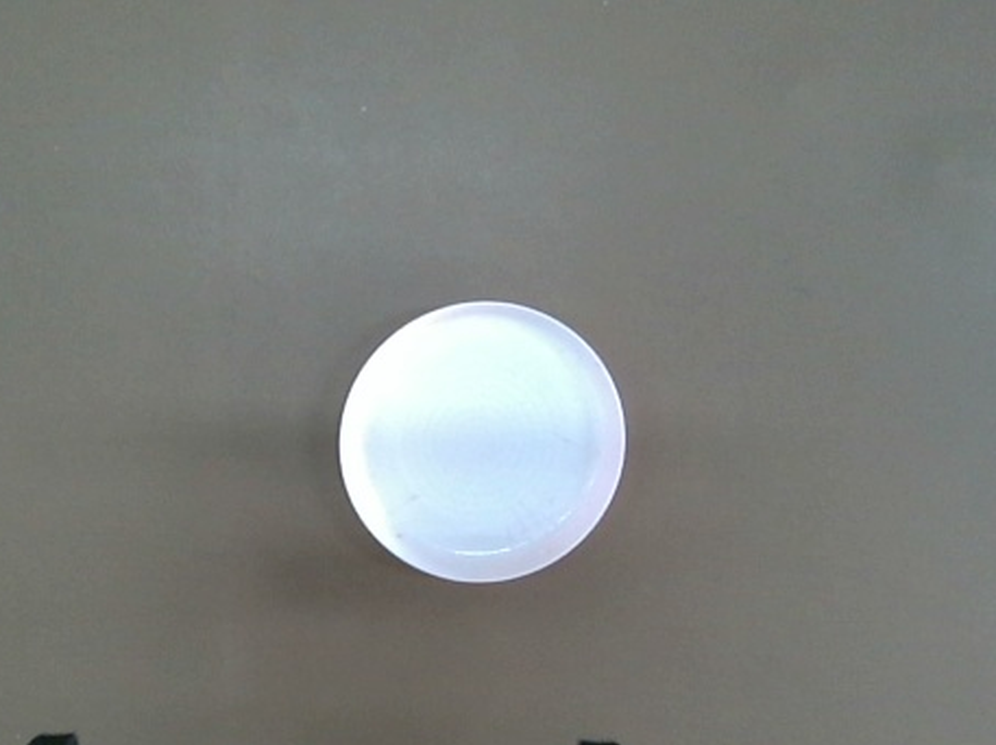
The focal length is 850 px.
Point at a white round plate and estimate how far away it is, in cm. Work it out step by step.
Position in the image: (484, 438)
Endpoints: (341, 442), (624, 442)
Size in pixels = 624 - 341 = 283 px
True size ~ 18.5 cm
Distance = focal length * true size / size in pixels = 850 * 18.5 / 283 = 55.6 cm
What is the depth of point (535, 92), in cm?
52.2
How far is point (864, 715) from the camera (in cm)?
60.4
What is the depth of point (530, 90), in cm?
52.2
